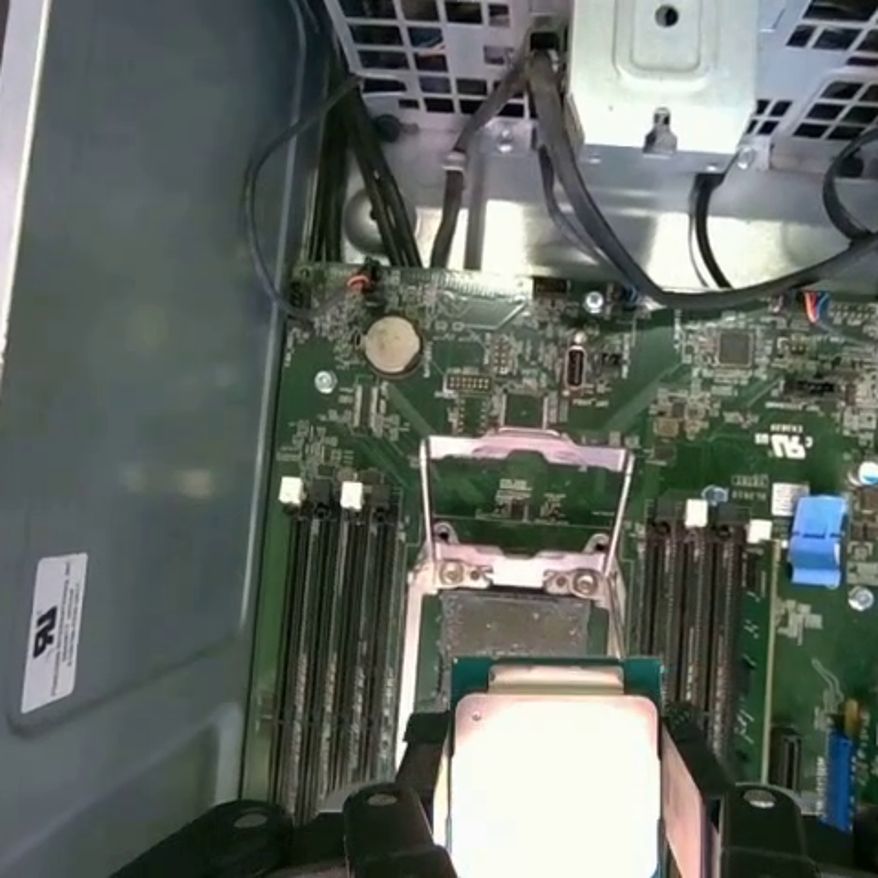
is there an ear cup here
no
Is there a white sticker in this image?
yes
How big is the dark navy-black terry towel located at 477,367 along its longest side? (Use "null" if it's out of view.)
null
